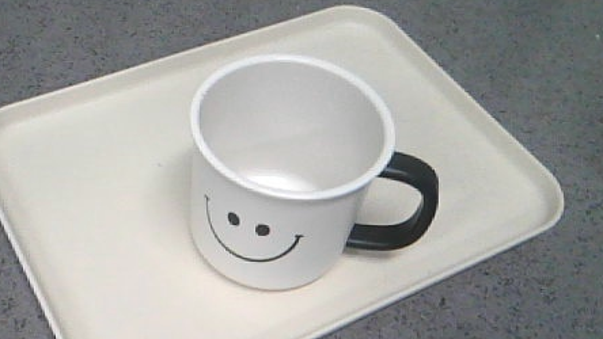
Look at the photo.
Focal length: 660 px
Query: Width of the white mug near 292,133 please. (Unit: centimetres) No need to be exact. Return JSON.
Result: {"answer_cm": 11}
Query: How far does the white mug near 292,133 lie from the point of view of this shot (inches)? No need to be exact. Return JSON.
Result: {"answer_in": 14}
